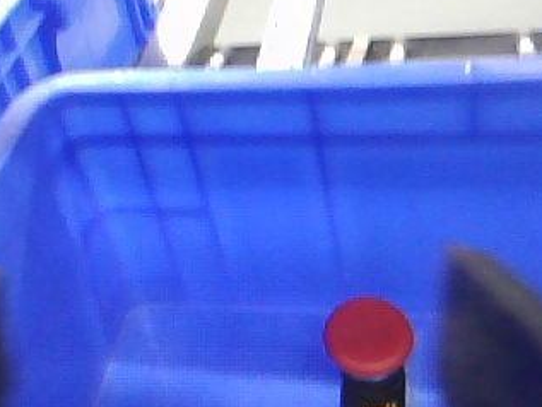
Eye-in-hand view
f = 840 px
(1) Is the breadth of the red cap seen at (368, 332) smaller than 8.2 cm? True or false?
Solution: true
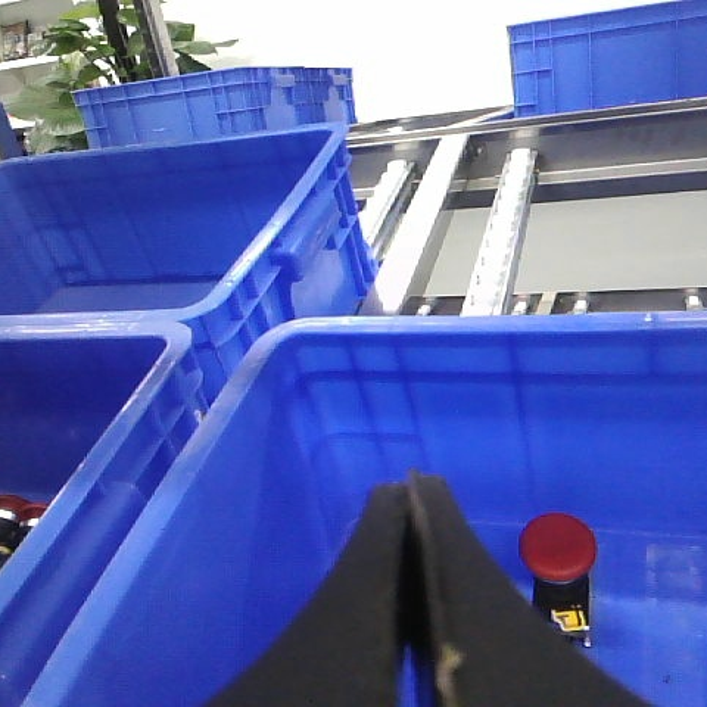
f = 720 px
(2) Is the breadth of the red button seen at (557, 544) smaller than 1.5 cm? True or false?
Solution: false
